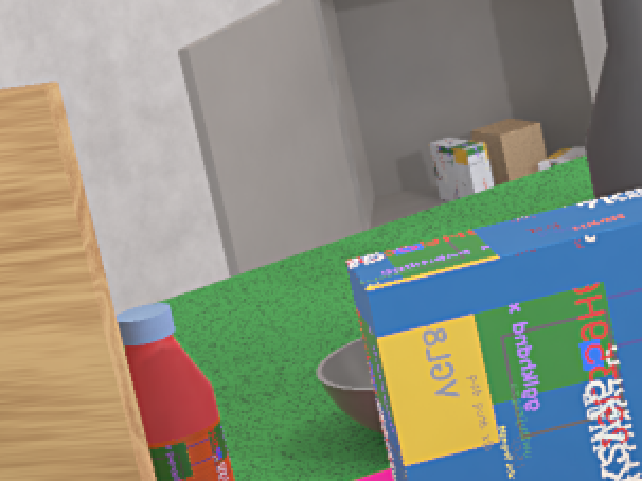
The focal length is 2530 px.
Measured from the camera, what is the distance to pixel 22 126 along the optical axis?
3.999 ft

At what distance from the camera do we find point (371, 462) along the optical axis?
1524 millimetres

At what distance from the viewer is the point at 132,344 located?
1.336m

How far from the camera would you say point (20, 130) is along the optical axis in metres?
1.220

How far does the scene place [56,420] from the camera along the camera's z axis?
1264mm

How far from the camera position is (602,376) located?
1225 mm

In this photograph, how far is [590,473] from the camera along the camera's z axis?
4.050ft
